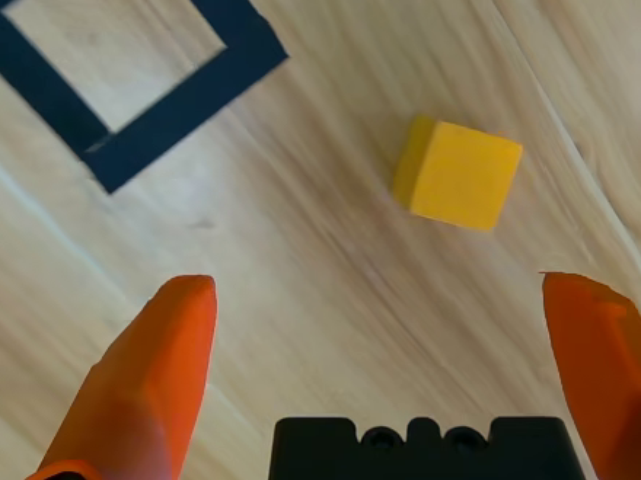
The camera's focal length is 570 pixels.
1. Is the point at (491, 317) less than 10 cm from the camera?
No.
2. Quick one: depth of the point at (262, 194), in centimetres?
About 27.0 cm.
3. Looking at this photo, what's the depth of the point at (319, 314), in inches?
About 11.3 in.
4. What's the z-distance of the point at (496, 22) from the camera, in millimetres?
About 256 mm.
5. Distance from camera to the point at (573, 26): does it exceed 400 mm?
No.
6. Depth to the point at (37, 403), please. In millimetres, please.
About 290 mm.
